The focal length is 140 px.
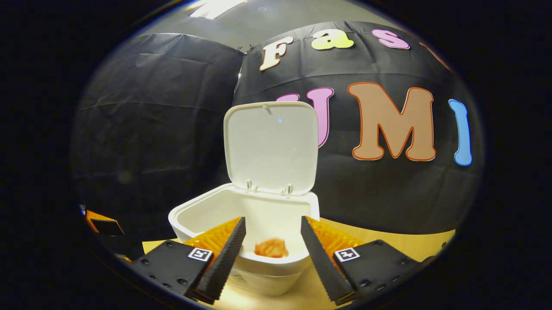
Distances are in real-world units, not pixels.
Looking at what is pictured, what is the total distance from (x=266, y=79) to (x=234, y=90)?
1.161 feet

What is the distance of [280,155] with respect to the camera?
0.282m

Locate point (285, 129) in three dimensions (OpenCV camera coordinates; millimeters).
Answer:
(26, -84, 260)

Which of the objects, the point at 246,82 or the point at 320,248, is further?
the point at 246,82

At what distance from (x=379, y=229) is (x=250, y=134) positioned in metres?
0.618

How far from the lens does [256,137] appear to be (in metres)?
0.283

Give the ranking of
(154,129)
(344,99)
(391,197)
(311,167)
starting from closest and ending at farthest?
(311,167) → (391,197) → (344,99) → (154,129)

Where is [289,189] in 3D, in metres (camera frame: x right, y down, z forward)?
(0.037, 0.050, 0.295)

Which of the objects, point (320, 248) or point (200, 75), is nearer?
point (320, 248)

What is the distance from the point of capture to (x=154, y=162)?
737mm

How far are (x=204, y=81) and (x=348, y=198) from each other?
1111 mm

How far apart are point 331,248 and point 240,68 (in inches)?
52.44

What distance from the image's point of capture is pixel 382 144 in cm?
37.1

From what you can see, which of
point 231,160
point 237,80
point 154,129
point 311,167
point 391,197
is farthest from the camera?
point 237,80

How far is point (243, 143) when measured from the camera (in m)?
0.298

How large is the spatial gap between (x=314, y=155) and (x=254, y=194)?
16.0cm

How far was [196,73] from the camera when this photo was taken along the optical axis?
69.0 centimetres

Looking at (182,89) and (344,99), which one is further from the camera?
(182,89)

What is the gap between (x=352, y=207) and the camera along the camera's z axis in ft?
1.592

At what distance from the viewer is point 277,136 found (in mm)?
270

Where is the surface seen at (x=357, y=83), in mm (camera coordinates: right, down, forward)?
(316, -357, 360)

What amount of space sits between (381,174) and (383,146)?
11.3 centimetres

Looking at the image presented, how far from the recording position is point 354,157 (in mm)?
454
